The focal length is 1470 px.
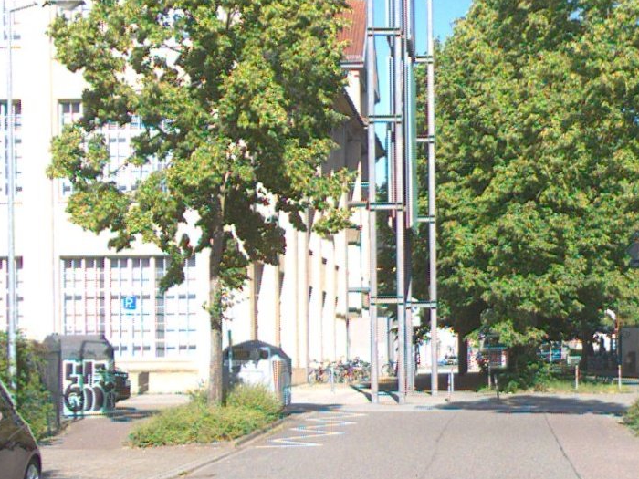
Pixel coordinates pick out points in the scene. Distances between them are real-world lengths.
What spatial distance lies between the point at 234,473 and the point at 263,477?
117 cm

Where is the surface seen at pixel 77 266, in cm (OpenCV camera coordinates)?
(-853, 96, 5432)

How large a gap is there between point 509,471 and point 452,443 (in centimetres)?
568

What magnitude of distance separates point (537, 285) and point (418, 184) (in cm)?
710

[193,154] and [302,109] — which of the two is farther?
[302,109]

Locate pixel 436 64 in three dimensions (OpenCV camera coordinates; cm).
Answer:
(446, -637, 5668)

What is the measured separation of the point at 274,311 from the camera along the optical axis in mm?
59249

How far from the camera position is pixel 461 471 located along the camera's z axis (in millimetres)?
19444

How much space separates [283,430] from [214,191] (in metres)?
5.34

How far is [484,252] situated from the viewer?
50614 mm

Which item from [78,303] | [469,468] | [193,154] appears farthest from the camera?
[78,303]

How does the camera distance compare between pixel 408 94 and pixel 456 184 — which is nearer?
pixel 408 94

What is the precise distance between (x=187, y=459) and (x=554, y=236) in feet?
88.2

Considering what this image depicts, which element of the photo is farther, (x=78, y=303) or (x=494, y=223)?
(x=78, y=303)

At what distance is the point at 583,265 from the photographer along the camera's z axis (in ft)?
160

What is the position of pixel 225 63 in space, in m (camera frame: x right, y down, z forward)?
(-1.70, -3.10, 28.25)

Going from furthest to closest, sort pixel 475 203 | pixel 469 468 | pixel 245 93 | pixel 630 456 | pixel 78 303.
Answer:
1. pixel 78 303
2. pixel 475 203
3. pixel 245 93
4. pixel 630 456
5. pixel 469 468

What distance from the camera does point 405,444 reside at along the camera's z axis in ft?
83.9

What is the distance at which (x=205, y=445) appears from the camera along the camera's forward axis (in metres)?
26.1

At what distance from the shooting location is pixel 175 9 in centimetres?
2714

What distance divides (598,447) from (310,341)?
54.5 m

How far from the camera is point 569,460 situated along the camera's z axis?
21.3 metres

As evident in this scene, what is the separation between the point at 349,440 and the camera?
1063 inches
